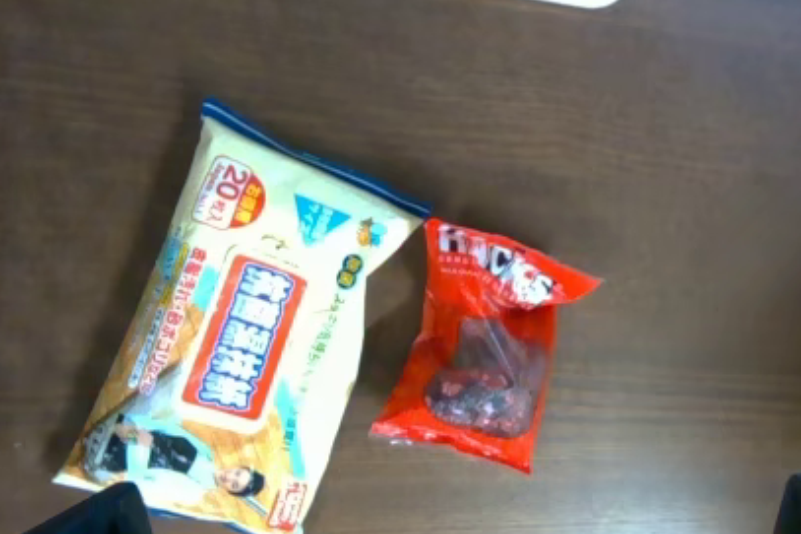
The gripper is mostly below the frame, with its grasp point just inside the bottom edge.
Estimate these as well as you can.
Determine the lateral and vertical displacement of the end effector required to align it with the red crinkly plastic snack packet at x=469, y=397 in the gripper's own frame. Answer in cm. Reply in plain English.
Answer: Go 0.1 centimeters right and 14.1 centimeters down.
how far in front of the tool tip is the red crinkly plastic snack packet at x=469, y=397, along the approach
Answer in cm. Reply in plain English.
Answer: Close to 22.7 centimeters.
